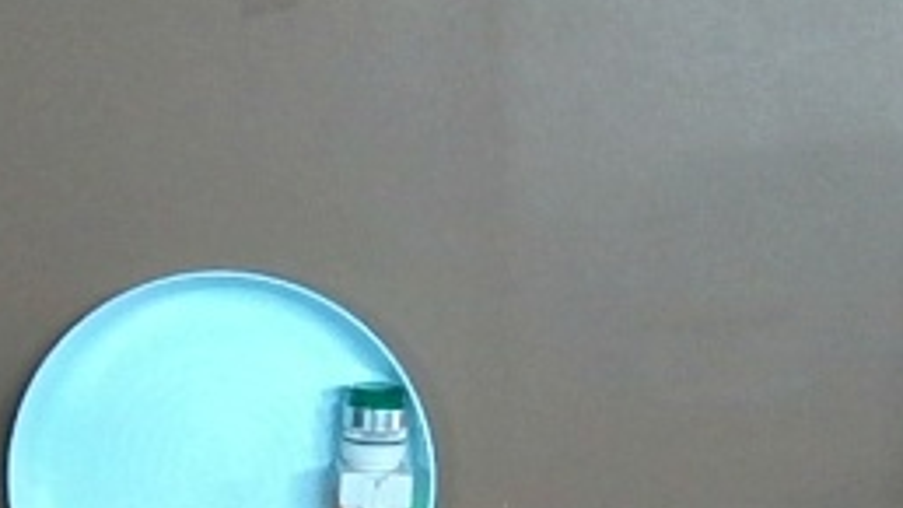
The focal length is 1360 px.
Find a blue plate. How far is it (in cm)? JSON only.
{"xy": [176, 418], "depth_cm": 59.5}
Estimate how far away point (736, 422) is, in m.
0.602
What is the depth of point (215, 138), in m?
0.578
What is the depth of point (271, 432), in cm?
59.7
